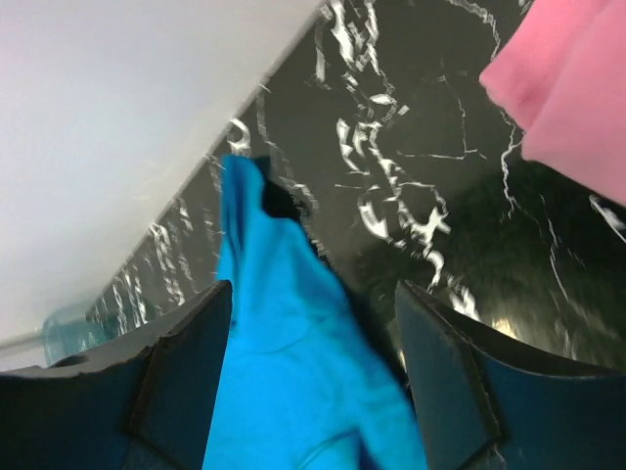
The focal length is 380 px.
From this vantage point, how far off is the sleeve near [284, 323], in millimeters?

about 299 mm

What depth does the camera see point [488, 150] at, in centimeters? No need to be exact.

about 18 cm

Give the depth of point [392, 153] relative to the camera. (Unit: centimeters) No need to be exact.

about 22 cm

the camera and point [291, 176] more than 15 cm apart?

yes

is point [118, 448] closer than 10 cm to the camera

yes

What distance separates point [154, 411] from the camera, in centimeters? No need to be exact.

about 8 cm

